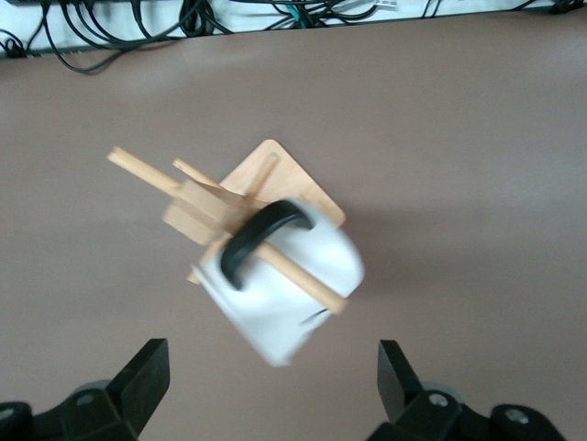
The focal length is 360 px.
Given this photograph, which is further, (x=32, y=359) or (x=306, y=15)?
(x=32, y=359)

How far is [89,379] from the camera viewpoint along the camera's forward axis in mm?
535

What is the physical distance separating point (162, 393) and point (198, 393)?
434 millimetres

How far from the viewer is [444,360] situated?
0.512m

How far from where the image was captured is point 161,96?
1.710ft

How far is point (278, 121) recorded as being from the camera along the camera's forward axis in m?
0.515

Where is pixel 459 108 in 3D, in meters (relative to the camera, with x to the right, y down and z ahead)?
(0.233, -0.165, 0.504)

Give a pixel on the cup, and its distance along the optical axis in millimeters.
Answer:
(285, 290), 228 millimeters

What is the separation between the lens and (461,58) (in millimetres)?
502

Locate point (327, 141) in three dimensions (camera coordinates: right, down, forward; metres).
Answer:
(0.045, -0.119, 0.512)

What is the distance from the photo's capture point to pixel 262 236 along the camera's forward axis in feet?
0.640

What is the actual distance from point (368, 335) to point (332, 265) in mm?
326

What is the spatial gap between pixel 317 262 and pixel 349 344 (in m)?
0.334

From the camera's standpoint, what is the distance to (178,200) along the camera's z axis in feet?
0.585

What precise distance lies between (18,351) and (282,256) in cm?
56.8

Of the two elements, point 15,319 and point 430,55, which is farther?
point 15,319

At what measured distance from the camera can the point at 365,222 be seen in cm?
51.3
